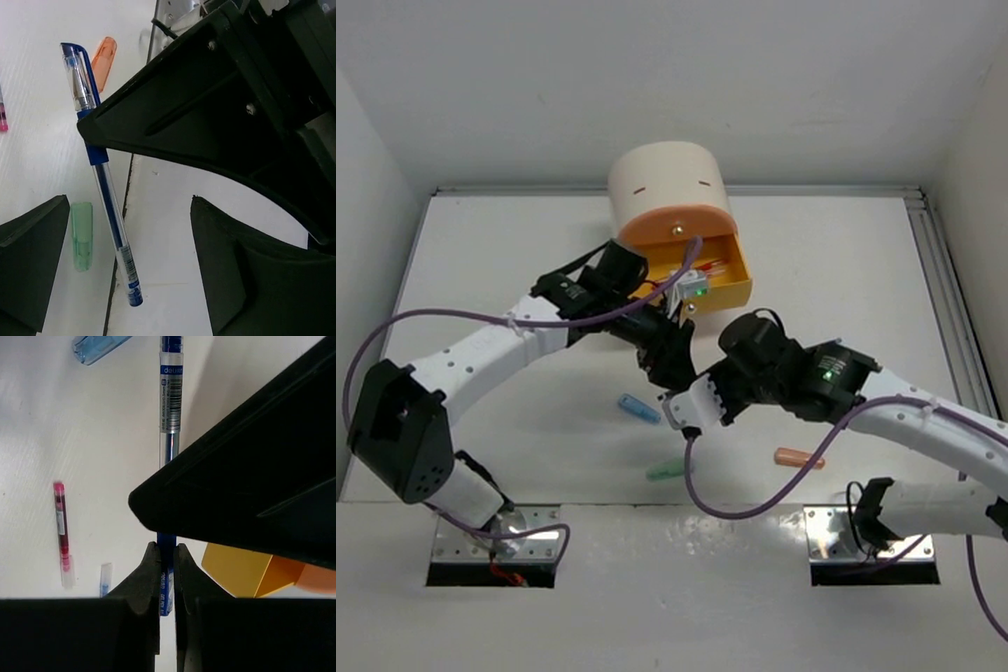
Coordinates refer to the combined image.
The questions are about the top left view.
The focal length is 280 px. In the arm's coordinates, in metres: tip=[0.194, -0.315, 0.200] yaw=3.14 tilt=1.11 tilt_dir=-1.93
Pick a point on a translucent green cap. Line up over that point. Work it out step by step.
Translucent green cap: pixel (81, 236)
Going straight down, the gripper lands at: (122, 202)
Error right in the image ≈ 0.059 m (measured parallel to the ground, though from here the point appears left of the landing spot)
Error up in the image ≈ -0.040 m
Image right, in the arm's axes = (cos(yaw), sin(yaw)) = (cos(3.14), sin(3.14)) = (-1.000, 0.002)
Image up, in the arm's axes = (-sin(yaw), cos(yaw)) = (-0.002, -1.000)
Move = error right · image right + error up · image up = 0.059 · (-1.000, 0.002) + (-0.040) · (-0.002, -1.000) = (-0.059, 0.040) m
Target = tip + move = (0.194, -0.315) + (-0.059, 0.040) = (0.135, -0.275) m
Distance to move = √((-0.059)² + 0.040²) = 0.071 m
Lined up already (within 0.02 m)? 0.071 ≥ 0.02, so no
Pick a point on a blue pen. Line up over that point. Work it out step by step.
Blue pen: pixel (100, 175)
Going straight down, the gripper lands at: (122, 202)
Error right in the image ≈ -0.014 m
Error up in the image ≈ 0.015 m
Image right, in the arm's axes = (cos(yaw), sin(yaw)) = (cos(3.14), sin(3.14)) = (-1.000, 0.002)
Image up, in the arm's axes = (-sin(yaw), cos(yaw)) = (-0.002, -1.000)
Move = error right · image right + error up · image up = -0.014 · (-1.000, 0.002) + 0.015 · (-0.002, -1.000) = (0.014, -0.015) m
Target = tip + move = (0.194, -0.315) + (0.014, -0.015) = (0.208, -0.330) m
Distance to move = √(0.014² + (-0.015)²) = 0.021 m
Lined up already (within 0.02 m)? 0.021 ≥ 0.02, so no
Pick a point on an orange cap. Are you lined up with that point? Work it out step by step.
Orange cap: pixel (103, 52)
Going straight down, the gripper lands at: (122, 202)
Error right in the image ≈ 0.080 m (measured parallel to the ground, though from here the point appears left of the landing spot)
Error up in the image ≈ 0.201 m
Image right, in the arm's axes = (cos(yaw), sin(yaw)) = (cos(3.14), sin(3.14)) = (-1.000, 0.002)
Image up, in the arm's axes = (-sin(yaw), cos(yaw)) = (-0.002, -1.000)
Move = error right · image right + error up · image up = 0.080 · (-1.000, 0.002) + 0.201 · (-0.002, -1.000) = (-0.080, -0.201) m
Target = tip + move = (0.194, -0.315) + (-0.080, -0.201) = (0.114, -0.516) m
Distance to move = √((-0.080)² + (-0.201)²) = 0.216 m
Lined up (within 0.02 m)? 0.216 ≥ 0.02, so no
